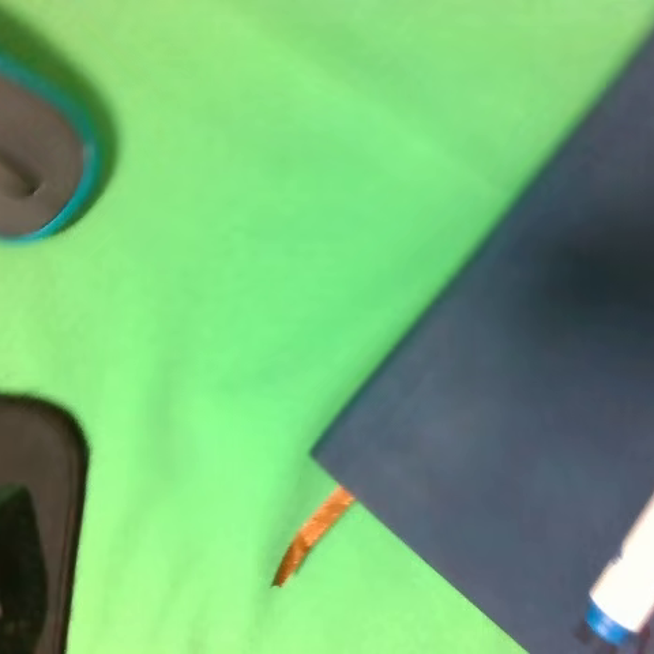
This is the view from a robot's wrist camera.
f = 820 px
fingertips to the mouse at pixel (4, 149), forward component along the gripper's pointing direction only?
about 16 centimetres
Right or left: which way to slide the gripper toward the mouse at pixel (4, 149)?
left
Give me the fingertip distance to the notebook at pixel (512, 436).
about 16 centimetres
